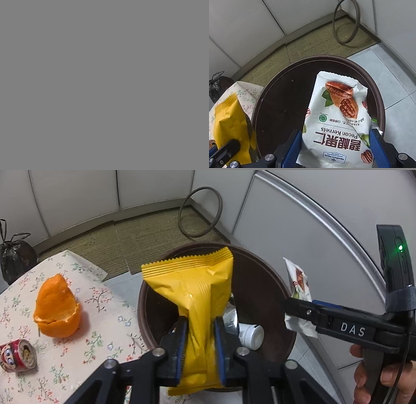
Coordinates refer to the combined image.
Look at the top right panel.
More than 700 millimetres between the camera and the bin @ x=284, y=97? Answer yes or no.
no
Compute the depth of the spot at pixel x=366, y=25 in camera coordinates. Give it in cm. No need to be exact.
approximately 56 centimetres
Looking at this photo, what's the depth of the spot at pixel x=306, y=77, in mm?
approximately 319 millimetres
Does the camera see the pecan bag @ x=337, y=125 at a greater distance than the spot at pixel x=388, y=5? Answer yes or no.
no
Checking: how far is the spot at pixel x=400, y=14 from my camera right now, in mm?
approximately 284 millimetres
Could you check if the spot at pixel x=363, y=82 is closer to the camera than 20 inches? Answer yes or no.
yes
